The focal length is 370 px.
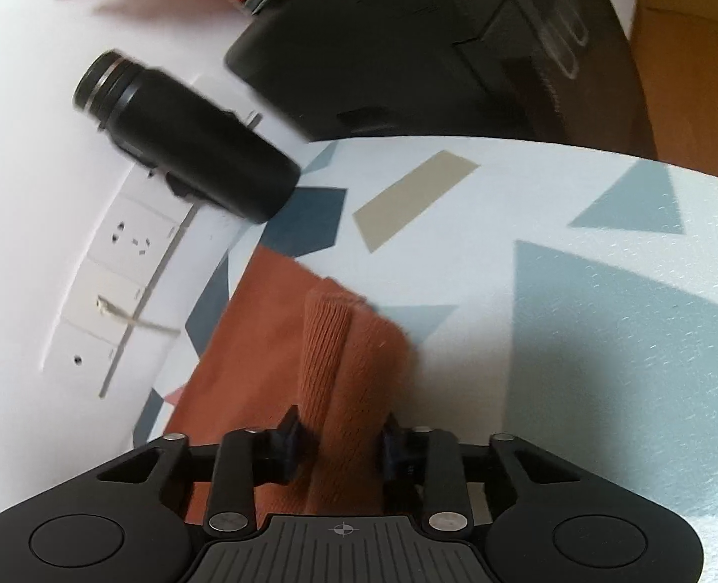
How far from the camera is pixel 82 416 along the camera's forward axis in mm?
397

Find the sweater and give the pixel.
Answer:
(351, 376)

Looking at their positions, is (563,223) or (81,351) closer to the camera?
(563,223)

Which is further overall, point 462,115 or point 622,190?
point 462,115

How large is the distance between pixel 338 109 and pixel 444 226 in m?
0.209

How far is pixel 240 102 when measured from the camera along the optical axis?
0.408 metres

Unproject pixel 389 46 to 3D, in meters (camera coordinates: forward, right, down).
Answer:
(0.217, 0.023, -0.169)

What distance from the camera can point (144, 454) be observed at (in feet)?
0.239

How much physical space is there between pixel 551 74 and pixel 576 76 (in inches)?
3.58

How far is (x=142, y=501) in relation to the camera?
5.3cm

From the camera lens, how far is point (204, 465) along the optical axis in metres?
0.082

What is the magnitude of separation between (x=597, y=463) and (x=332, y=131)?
390mm

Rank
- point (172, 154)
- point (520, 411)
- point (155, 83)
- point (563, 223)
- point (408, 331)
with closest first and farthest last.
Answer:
point (520, 411) → point (563, 223) → point (408, 331) → point (155, 83) → point (172, 154)

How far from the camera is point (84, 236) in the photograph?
356mm

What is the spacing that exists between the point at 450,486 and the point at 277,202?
353 millimetres

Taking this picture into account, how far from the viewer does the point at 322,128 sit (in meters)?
0.398

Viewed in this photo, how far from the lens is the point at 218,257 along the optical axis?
0.457 m

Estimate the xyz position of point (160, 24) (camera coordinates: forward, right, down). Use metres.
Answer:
(0.323, -0.233, -0.335)
